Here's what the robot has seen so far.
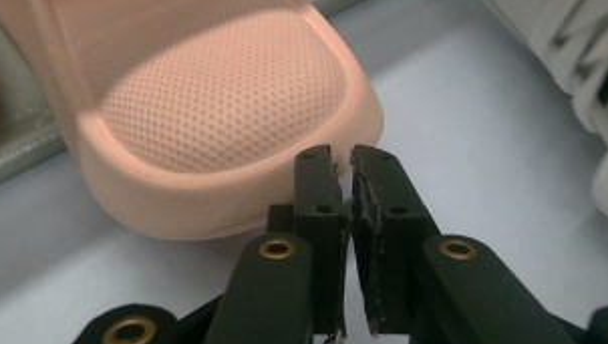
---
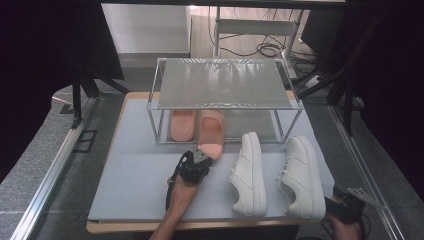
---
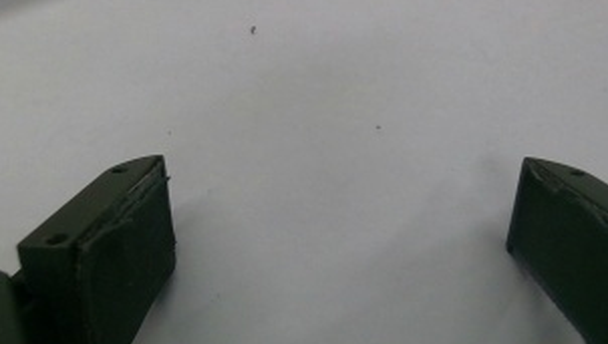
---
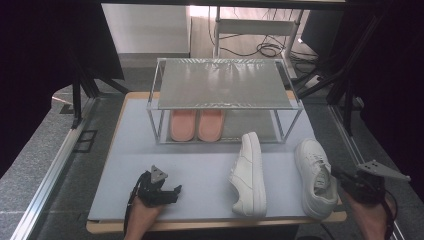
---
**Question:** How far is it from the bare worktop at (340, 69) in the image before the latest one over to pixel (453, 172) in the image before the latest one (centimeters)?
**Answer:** 4.4 cm.

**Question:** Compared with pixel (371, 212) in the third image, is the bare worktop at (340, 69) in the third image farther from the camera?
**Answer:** Yes.

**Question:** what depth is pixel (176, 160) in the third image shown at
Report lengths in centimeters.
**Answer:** 11.3 cm.

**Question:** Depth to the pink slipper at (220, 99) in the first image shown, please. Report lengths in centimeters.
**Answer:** 13.6 cm.

